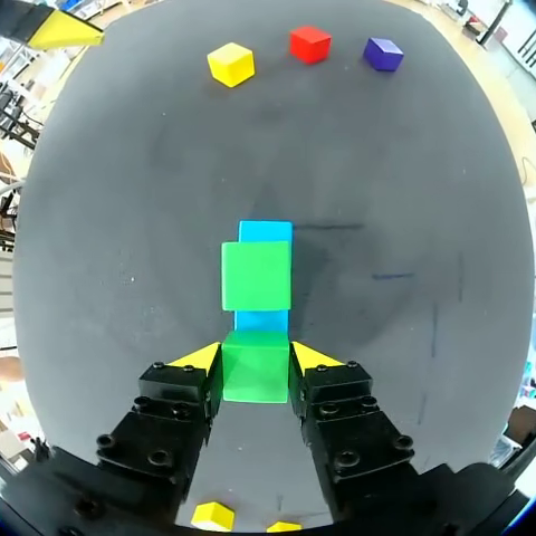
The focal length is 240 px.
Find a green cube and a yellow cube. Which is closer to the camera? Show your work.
Green cube: at (255, 267), depth ≈ 10.1 cm
Yellow cube: at (230, 61), depth ≈ 14.4 cm
Depths: 10.1 < 14.4
Closer: green cube
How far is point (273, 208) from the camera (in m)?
0.16
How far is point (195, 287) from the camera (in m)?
0.16
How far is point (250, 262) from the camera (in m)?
0.10
